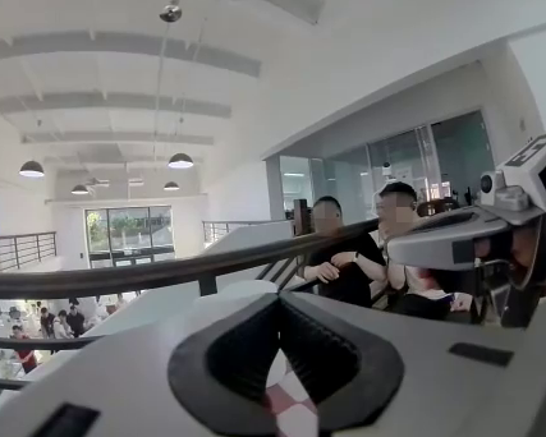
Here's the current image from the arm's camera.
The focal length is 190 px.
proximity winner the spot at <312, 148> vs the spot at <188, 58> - The spot at <188, 58>
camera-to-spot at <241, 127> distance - 3.93 m
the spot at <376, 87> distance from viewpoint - 1.40 m
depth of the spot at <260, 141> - 3.32 m
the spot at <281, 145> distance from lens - 2.91 m
